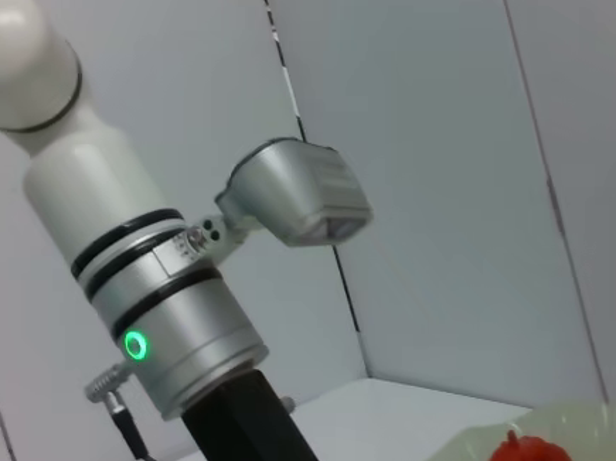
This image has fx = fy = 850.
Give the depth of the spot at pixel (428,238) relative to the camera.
85.2 cm
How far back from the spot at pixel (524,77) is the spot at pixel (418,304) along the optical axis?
23.7 cm
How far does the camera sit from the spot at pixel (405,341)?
95.0 cm
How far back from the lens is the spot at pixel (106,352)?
94.1 cm
